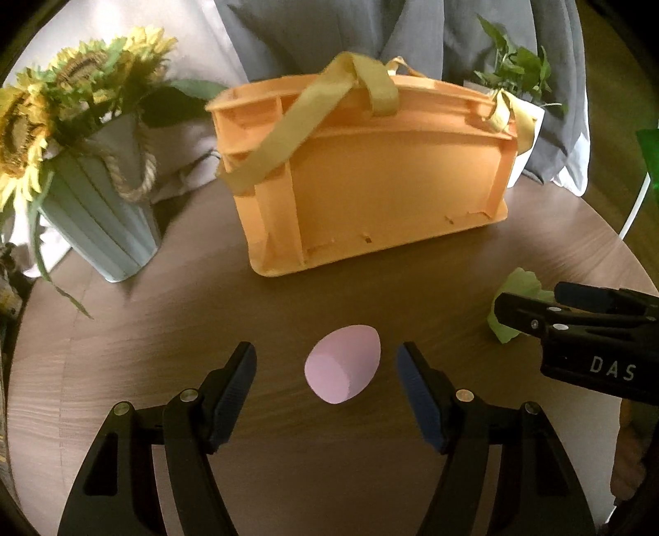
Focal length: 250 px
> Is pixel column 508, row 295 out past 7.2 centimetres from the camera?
yes
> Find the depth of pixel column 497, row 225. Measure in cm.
25.2 centimetres
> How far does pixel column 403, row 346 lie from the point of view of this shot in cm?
10.5 centimetres
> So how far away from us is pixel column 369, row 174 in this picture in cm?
16.8 centimetres
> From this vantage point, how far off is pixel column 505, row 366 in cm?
14.5 centimetres
